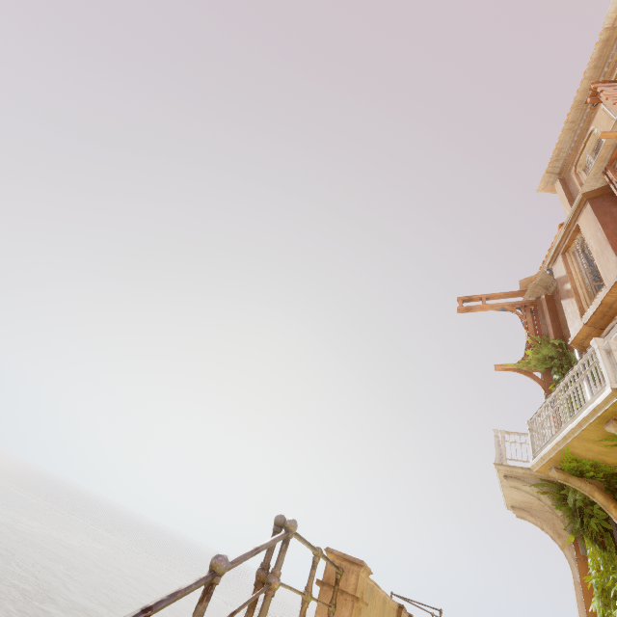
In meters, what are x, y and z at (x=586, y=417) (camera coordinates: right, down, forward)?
(4.97, 1.96, 5.52)

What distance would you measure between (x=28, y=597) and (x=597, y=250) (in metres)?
48.9

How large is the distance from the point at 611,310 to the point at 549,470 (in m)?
4.48

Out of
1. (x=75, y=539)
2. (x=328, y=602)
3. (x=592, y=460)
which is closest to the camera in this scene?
(x=328, y=602)

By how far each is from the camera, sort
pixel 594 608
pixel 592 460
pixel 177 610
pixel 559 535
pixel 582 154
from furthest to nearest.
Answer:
pixel 177 610 > pixel 582 154 > pixel 559 535 > pixel 594 608 > pixel 592 460

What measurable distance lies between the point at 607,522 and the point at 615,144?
1012 cm

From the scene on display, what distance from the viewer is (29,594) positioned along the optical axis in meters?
29.5

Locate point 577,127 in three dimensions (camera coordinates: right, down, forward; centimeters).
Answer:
(1041, -698, 1191)

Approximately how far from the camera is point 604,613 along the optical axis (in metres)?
6.35

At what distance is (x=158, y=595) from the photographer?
52844mm

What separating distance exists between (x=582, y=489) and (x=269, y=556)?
7591 mm

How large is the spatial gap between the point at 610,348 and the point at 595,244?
202 inches

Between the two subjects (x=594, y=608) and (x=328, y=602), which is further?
(x=594, y=608)

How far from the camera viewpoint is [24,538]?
4862 centimetres

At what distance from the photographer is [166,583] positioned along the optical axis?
217ft

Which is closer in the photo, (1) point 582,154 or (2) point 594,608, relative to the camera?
(2) point 594,608

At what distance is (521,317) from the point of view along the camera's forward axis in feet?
42.8

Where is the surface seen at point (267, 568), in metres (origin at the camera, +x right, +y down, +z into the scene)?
(-0.31, 1.95, 2.31)

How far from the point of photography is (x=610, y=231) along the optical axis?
844 cm

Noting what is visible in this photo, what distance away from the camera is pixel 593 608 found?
6.62 meters

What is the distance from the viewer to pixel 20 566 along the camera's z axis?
3572cm

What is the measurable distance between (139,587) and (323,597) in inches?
2784
